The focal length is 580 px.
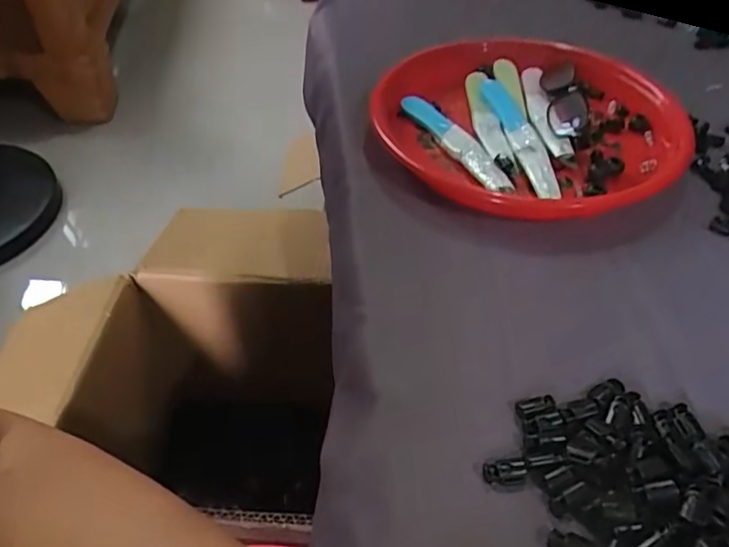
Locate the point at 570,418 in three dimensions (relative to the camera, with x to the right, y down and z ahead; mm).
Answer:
(109, 77, 308)

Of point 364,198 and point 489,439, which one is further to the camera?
point 364,198

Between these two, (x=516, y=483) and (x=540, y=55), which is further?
(x=540, y=55)

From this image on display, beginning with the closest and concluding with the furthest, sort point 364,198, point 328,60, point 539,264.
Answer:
point 539,264
point 364,198
point 328,60

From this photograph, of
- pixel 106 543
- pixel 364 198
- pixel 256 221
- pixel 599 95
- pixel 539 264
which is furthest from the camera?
pixel 256 221

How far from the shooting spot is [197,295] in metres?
0.715

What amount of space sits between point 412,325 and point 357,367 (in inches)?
3.96

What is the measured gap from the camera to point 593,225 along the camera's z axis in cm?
42.3

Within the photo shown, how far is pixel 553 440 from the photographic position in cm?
30.0

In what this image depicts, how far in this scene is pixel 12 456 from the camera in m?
0.258

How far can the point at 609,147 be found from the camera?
0.488 meters

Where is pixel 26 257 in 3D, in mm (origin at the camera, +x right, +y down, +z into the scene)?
(-731, -34, 1255)

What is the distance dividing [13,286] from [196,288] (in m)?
0.743

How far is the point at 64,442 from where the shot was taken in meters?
0.276

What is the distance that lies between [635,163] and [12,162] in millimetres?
1201

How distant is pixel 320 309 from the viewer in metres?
0.716

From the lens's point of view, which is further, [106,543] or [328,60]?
[328,60]

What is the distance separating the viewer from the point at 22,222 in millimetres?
1175

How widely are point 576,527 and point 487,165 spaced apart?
10.70 inches

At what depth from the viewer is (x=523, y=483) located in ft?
0.943

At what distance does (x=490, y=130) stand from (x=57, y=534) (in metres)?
0.411

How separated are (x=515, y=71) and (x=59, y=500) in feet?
1.744

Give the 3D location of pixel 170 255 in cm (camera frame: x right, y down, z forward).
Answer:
(-32.9, -3.1, 98.3)
